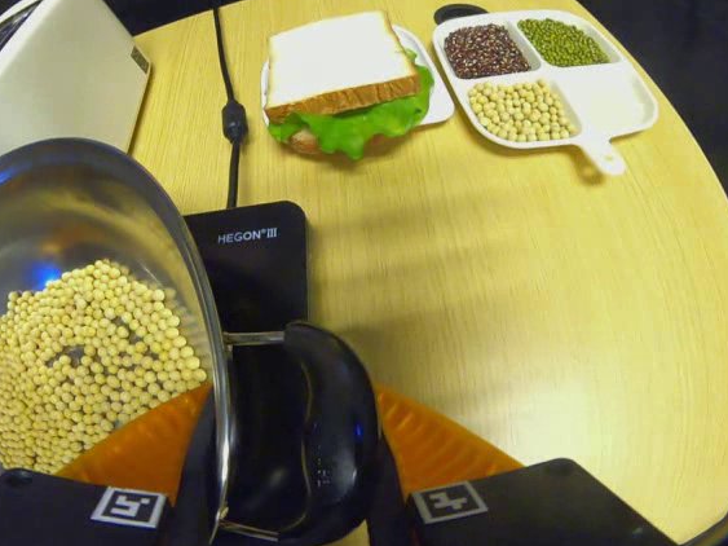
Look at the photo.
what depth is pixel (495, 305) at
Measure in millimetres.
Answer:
It's 223 mm away.
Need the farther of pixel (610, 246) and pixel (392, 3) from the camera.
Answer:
Pixel (392, 3) is the more distant one.
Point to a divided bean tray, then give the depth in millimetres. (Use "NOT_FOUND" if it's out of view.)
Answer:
(541, 82), 250 mm
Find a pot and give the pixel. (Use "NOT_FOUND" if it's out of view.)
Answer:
(35, 208)
